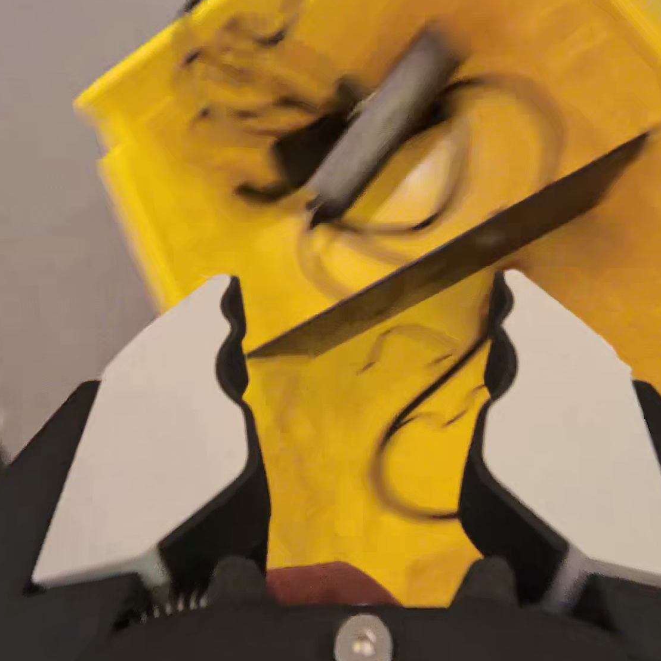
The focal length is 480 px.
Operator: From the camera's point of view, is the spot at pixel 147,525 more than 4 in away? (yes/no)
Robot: no
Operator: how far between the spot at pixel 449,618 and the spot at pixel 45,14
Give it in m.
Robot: 0.502 m
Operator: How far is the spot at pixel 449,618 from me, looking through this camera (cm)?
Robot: 5.1 cm
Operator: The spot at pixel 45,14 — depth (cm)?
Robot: 39.2 cm
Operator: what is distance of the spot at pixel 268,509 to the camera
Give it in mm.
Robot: 81 mm
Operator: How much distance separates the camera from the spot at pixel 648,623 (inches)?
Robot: 2.1 in
